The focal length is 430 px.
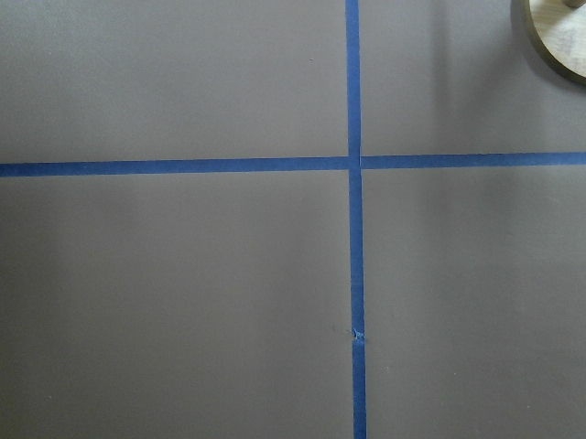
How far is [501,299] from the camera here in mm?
328

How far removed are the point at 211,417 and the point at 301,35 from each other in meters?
0.298

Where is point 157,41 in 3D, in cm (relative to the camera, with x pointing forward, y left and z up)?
(31.7, 10.2, 13.5)

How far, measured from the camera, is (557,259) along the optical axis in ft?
1.079

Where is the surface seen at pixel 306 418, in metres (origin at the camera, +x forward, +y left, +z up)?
(0.327, -0.010, -0.151)

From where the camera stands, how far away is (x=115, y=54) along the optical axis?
1.038 ft

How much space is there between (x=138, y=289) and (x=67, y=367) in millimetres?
80

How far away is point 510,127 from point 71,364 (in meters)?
0.379

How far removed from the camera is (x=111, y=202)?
0.319 m

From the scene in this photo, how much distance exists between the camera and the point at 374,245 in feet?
1.066

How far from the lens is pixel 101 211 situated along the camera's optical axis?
31.9 cm

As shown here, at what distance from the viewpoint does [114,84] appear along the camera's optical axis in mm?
317

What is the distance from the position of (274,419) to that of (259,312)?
83mm

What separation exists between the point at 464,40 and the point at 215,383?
0.323 metres

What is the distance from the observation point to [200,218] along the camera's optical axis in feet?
1.053

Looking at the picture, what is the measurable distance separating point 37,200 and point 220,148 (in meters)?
0.142

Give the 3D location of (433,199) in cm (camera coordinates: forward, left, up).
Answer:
(32.5, -10.7, 1.7)

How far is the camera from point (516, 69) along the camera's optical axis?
0.324m
